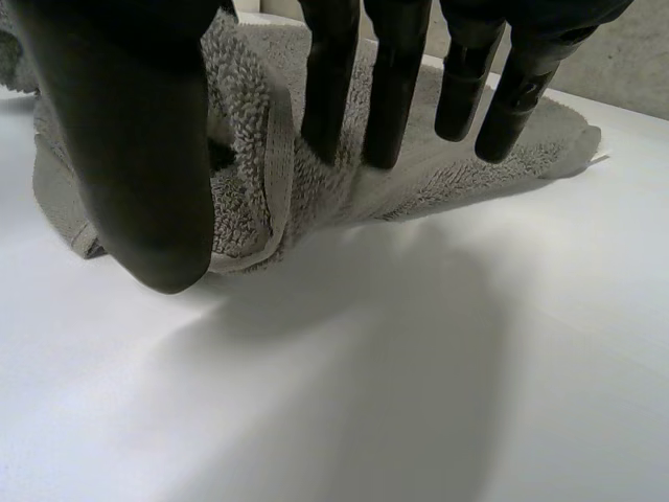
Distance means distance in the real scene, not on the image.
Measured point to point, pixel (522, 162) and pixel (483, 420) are 7.5 inches apart.
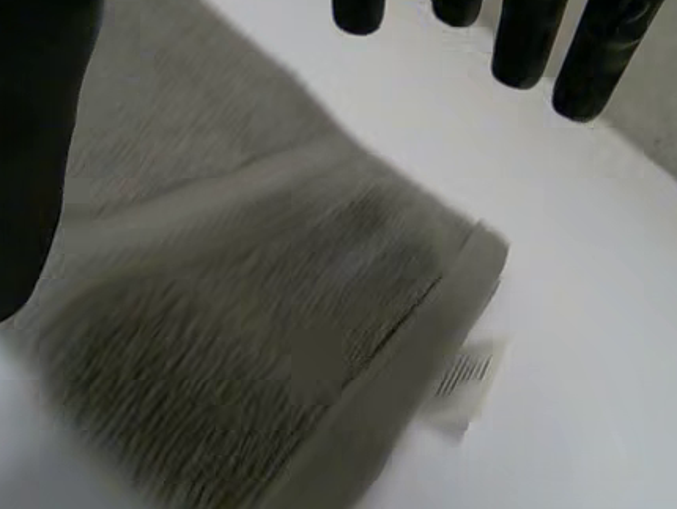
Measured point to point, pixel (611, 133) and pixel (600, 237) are 8.1 inches apart.
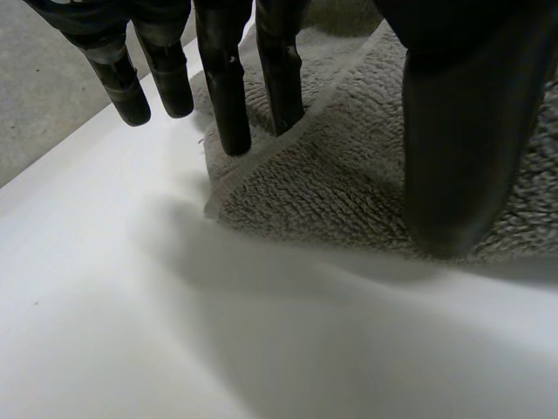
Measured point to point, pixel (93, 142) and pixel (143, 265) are 11.5 inches apart.
